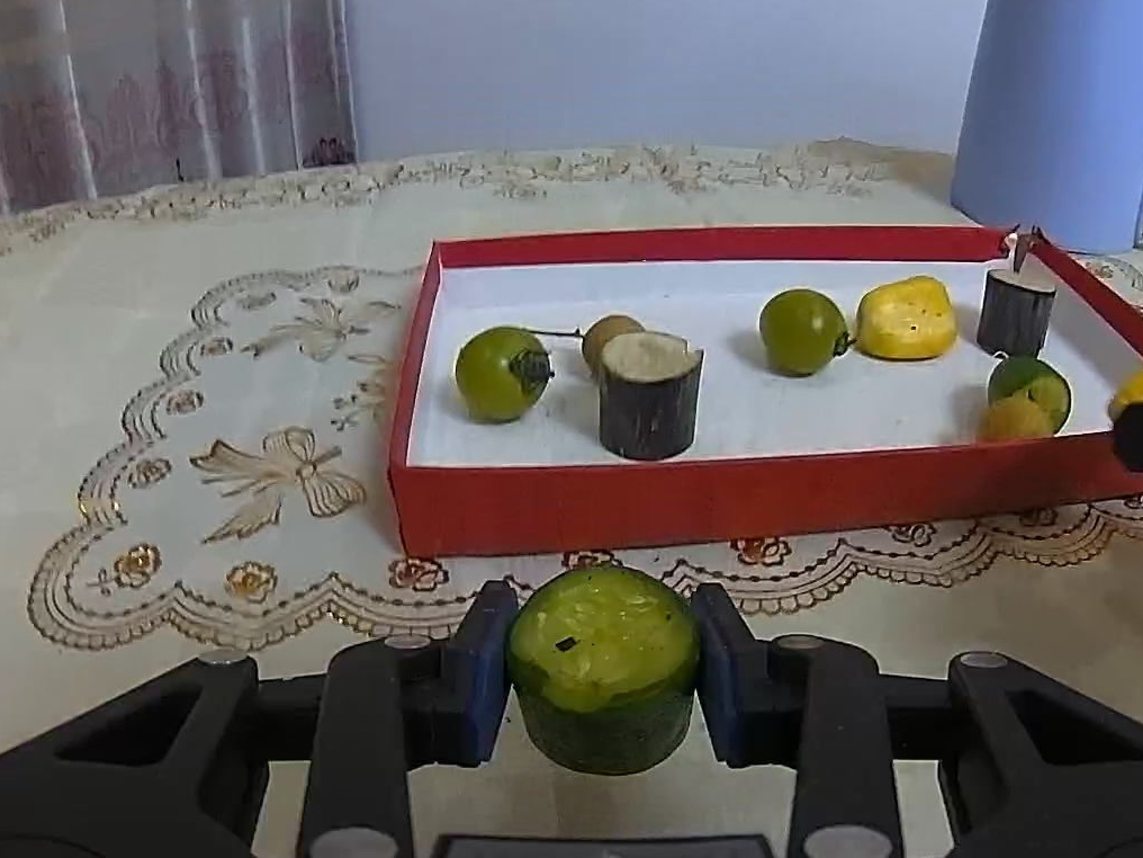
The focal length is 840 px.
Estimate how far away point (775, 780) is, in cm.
18.2
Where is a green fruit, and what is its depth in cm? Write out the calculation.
Position in the image: (500, 369)
Edge pixels: (460, 395), (545, 352)
Apparent span = sqrt((545 - 460)^2 + (395 - 352)^2) = 95 px
True span: about 3.4 cm
Depth = focal length * true span / apparent span = 840 * 3.4 / 95 = 30.1 cm
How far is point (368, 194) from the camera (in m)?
0.558
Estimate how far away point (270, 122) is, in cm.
119.9
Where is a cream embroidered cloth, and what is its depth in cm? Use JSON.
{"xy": [75, 446], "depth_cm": 29.5}
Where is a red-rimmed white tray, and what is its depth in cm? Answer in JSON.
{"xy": [788, 482], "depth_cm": 24.4}
